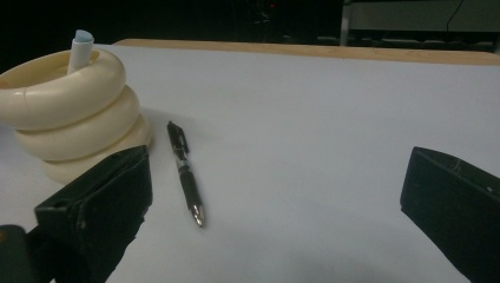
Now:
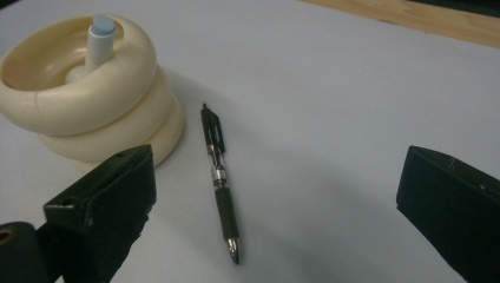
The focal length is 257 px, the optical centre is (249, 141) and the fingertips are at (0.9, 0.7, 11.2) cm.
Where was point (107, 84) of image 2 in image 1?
[87, 82]
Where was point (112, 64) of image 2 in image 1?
[90, 68]
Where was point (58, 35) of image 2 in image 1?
[45, 68]
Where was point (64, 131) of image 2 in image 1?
[46, 123]
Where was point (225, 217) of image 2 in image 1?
[188, 190]
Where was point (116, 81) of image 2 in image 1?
[92, 80]
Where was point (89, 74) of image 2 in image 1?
[71, 74]
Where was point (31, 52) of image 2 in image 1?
[21, 79]
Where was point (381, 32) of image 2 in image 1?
[310, 62]
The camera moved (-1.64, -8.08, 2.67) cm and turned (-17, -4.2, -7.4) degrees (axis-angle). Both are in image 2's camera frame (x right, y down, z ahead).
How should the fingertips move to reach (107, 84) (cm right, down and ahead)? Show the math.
Same point in image 1: (87, 82)
Lens distortion: small
Corrected for the turn = (87, 82) rotated by (17, 4.2, 7.4) degrees = (108, -24)
Parallax in y = -24 - 84 = -108 px
Pixels from centre = -24 - 141 = -165 px
Depth = (focal length * move down - pixels from centre * move ahead) / parallax = (257 * (-8.08) - (-165) * 2.67) / (-108) = (-2076.56 - (-440.55)) / (-108) = -1636.01 / (-108) = 15.1 cm
Right of the camera = (x - centre x) * depth / focal length = (107 - 249) * 15.1 / 257 = -8.3 cm
Down from the camera = (y - centre y) * depth / focal length = (84 - 141) * 15.1 / 257 = -3.3 cm
From the fingertips = (right, down, depth) - fingertips = (-8.3, -3.3, 15.1) - (0.9, 0.7, 11.2) = (-9.2, -4.0, 3.9) cm
Would the fingertips close on that exact spot? no
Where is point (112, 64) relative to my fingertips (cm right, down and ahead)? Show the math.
Same point in image 1: (90, 68)
Lens distortion: small
Corrected for the turn = (90, 68) rotated by (17, 4.2, 7.4) degrees = (110, -42)
Parallax in y = -42 - 64 = -106 px
Pixels from centre = -42 - 141 = -183 px
Depth = (focal length * move down - pixels from centre * move ahead) / parallax = (257 * (-8.08) - (-183) * 2.67) / (-106) = (-2076.56 - (-488.61)) / (-106) = -1587.95 / (-106) = 15.0 cm
Right of the camera = (x - centre x) * depth / focal length = (112 - 249) * 15.0 / 257 = -8.0 cm
Down from the camera = (y - centre y) * depth / focal length = (64 - 141) * 15.0 / 257 = -4.5 cm
From the fingertips = (right, down, depth) - fingertips = (-8.0, -4.5, 15.0) - (0.9, 0.7, 11.2) = (-8.9, -5.2, 3.8) cm
Would the fingertips close on that exact spot? no
